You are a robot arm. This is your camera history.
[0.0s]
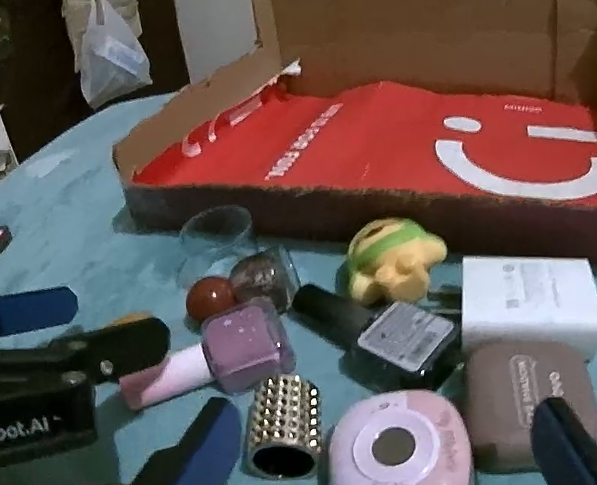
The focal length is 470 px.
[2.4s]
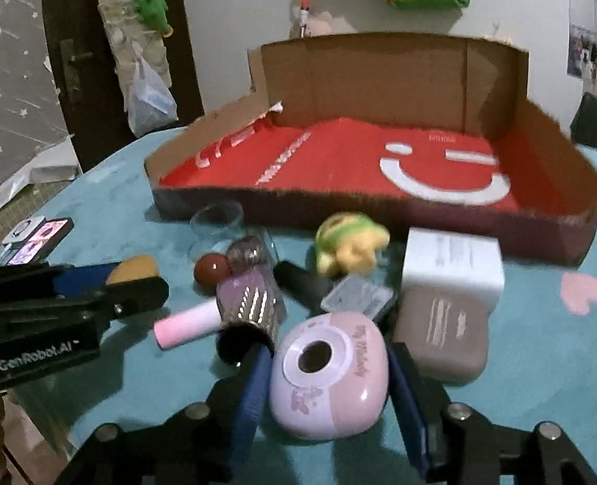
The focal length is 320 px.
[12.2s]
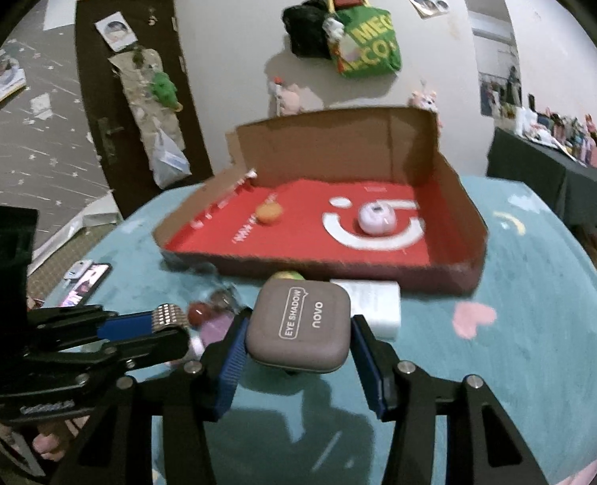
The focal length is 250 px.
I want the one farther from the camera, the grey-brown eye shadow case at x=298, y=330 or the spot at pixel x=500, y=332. spot at pixel x=500, y=332
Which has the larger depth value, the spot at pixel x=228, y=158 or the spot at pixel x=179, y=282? spot at pixel x=228, y=158
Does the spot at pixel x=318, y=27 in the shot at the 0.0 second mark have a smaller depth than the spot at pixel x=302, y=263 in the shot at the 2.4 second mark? no
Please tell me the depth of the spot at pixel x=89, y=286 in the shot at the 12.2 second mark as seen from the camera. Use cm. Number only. 29.4
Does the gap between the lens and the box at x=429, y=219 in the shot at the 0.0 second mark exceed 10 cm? yes
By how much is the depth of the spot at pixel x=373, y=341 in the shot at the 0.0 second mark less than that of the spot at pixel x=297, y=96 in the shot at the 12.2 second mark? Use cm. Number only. 97.9
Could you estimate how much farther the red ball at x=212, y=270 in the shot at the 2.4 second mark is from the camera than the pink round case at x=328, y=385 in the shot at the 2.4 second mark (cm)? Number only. 9.8
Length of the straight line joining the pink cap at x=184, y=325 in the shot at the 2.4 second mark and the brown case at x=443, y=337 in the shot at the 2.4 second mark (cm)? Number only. 13.5
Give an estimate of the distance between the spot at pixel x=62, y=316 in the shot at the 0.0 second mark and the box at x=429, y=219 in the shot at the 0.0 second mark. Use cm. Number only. 19.0
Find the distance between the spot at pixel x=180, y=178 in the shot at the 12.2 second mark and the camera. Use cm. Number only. 121.1
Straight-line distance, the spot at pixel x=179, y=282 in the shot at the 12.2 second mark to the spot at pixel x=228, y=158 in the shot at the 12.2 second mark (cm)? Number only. 146.9
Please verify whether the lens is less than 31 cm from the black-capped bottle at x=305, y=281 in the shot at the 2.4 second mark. yes
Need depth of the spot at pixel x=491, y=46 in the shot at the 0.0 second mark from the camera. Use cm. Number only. 38.0
